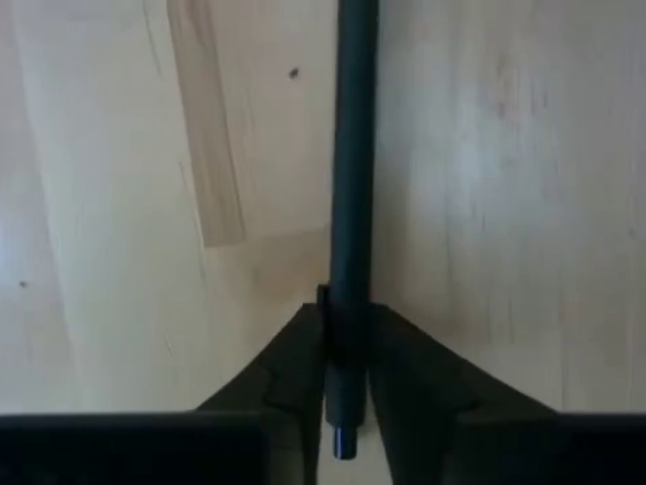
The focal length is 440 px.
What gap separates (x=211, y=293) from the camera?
0.336 ft

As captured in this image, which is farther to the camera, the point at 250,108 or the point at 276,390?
the point at 250,108

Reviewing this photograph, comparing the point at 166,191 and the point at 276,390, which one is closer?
the point at 276,390

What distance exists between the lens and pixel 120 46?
99mm

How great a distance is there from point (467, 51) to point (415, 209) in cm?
3.5

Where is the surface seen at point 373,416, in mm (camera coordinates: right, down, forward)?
(12, 41, 101)

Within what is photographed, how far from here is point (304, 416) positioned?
0.060m

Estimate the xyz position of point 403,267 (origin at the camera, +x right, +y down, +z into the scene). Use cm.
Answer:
(1.8, 0.6, 9.9)

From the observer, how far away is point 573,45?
9.3cm

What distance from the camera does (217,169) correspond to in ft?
0.328

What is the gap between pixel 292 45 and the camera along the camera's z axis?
97 millimetres

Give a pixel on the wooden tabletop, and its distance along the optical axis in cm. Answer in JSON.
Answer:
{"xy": [74, 202], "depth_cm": 10.3}

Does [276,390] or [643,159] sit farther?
[643,159]

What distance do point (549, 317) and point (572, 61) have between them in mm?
55

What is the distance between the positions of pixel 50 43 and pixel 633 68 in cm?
12.9

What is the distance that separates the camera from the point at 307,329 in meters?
0.087

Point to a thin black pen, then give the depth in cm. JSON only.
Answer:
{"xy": [351, 160], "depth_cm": 9.2}

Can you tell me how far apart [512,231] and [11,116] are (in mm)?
120

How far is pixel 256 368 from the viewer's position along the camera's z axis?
70 mm
